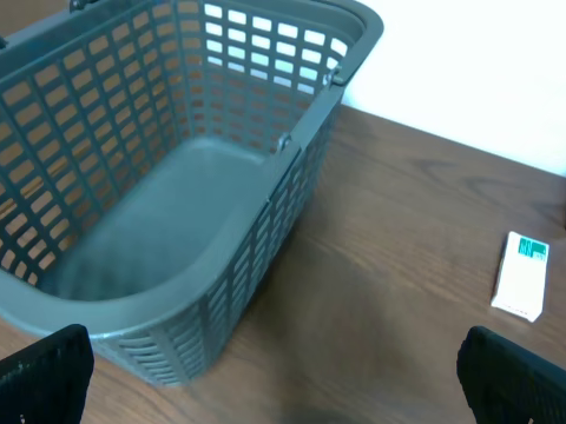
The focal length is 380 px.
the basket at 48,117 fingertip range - 41.5 centimeters
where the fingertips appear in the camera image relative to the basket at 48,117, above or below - below
